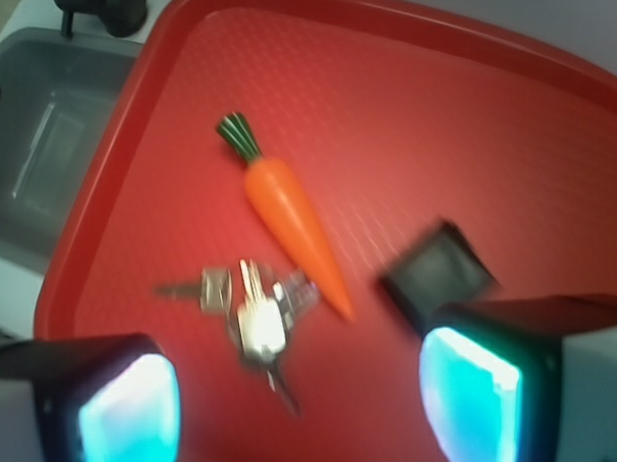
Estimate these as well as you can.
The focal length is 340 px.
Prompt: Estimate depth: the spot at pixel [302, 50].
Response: 22.3 centimetres.

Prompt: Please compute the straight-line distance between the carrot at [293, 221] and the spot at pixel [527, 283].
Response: 14.0 centimetres.

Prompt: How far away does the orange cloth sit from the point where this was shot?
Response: I can't see the orange cloth here.

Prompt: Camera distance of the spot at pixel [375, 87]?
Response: 21.7 centimetres.

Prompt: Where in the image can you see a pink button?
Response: I don't see a pink button.

